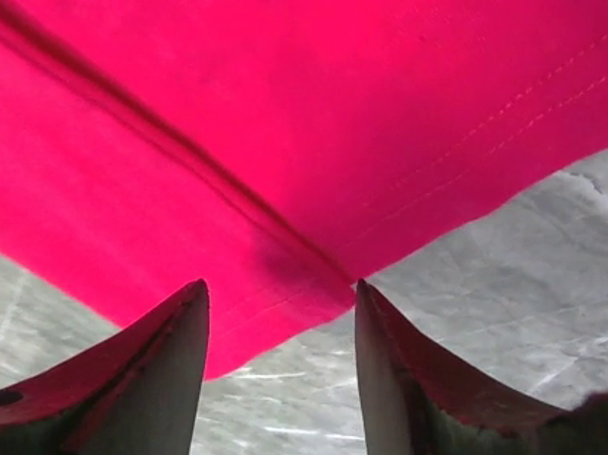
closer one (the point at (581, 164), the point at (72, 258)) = point at (581, 164)
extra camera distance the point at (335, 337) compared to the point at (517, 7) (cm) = 9.0
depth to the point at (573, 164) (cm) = 12.8
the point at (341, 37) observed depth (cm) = 11.8
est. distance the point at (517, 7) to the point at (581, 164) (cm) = 4.0
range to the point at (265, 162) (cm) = 14.7
